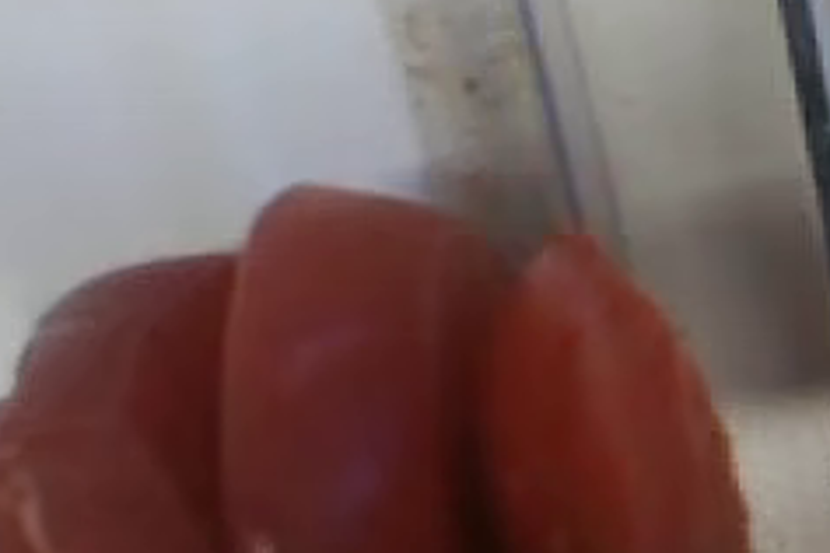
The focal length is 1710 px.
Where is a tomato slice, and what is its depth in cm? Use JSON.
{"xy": [369, 295], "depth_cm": 13.2}
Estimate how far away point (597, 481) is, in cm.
11.6
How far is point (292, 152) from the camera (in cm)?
16.6
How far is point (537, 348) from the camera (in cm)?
12.5
